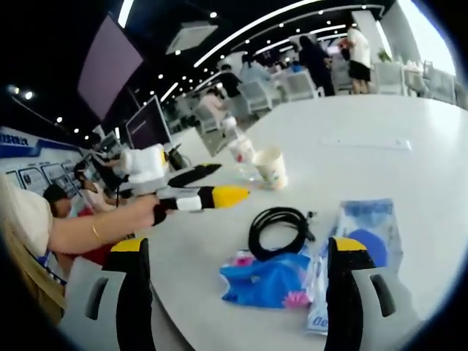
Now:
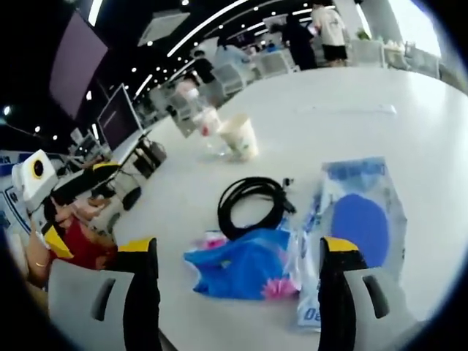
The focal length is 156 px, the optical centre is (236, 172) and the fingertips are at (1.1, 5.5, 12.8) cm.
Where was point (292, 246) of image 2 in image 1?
[311, 268]
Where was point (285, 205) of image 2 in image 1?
[307, 235]
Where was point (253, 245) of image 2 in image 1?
[280, 265]
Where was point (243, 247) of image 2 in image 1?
[271, 267]
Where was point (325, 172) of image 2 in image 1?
[342, 208]
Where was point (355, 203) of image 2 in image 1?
[363, 237]
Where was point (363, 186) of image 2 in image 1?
[372, 222]
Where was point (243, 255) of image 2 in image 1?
[271, 273]
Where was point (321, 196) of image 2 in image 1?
[337, 229]
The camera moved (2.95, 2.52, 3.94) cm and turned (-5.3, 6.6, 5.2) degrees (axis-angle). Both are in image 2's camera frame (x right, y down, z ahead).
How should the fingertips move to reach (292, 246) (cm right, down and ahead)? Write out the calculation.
Match in image 1: (311, 268)
Lens distortion: too large to triangulate
Estimated depth ≈ 12.4 cm
Right of the camera ≈ 5.1 cm
Down from the camera ≈ 6.7 cm
From the fingertips = (right, down, depth) - fingertips = (5.1, 6.7, 12.4) - (1.1, 5.5, 12.8) = (4.0, 1.2, -0.4) cm
Between the fingers? maybe
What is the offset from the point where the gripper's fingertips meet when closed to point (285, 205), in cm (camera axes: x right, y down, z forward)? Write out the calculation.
Match in image 1: (307, 235)
Lens distortion: too large to triangulate
Estimated depth ≈ 18.7 cm
Right of the camera ≈ 6.2 cm
Down from the camera ≈ 4.2 cm
From the fingertips = (right, down, depth) - fingertips = (6.2, 4.2, 18.7) - (1.1, 5.5, 12.8) = (5.1, -1.3, 5.9) cm
Between the fingers? no
